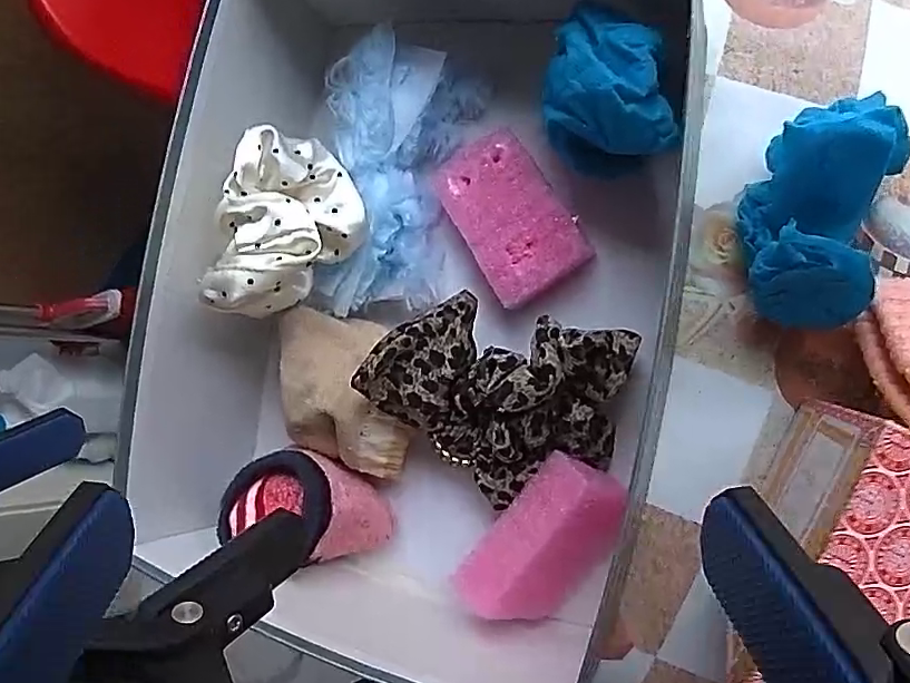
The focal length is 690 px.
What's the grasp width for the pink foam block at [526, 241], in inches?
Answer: about 1.7 inches
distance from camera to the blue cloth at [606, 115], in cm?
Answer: about 23.3 centimeters
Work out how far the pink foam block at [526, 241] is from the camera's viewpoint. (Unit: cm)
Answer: about 28.4 centimeters
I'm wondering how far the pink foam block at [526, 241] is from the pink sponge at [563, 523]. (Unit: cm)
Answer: about 11.6 centimeters
